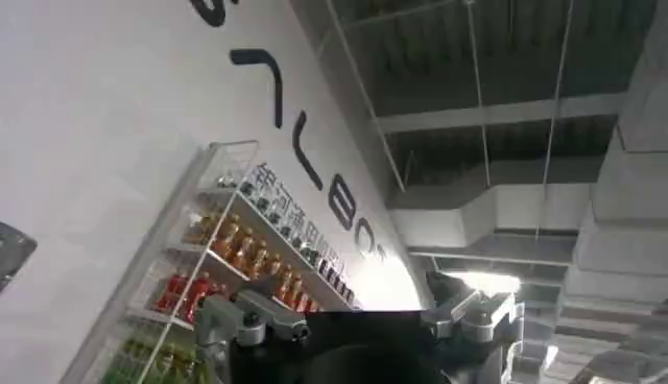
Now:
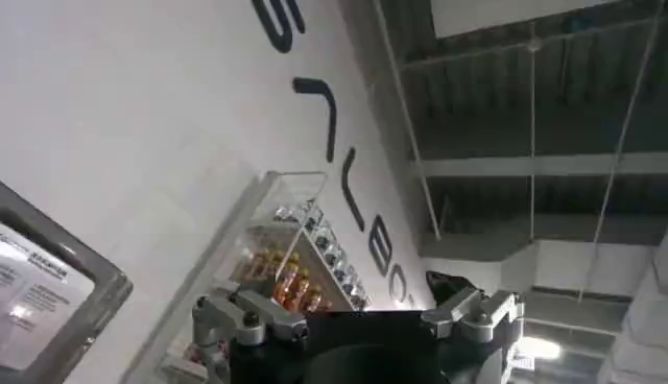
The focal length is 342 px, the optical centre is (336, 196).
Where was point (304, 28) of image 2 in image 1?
out of view
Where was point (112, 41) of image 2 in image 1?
out of view
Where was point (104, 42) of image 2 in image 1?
out of view
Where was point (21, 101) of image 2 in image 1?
out of view
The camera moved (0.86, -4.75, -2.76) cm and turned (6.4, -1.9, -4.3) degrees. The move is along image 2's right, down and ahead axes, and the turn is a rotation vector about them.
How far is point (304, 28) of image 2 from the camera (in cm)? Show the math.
In image 1: out of view, so can't triangulate
Depth ~ 191.2 cm
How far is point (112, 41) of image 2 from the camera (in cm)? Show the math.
In image 1: out of view, so can't triangulate
Depth ~ 104.4 cm
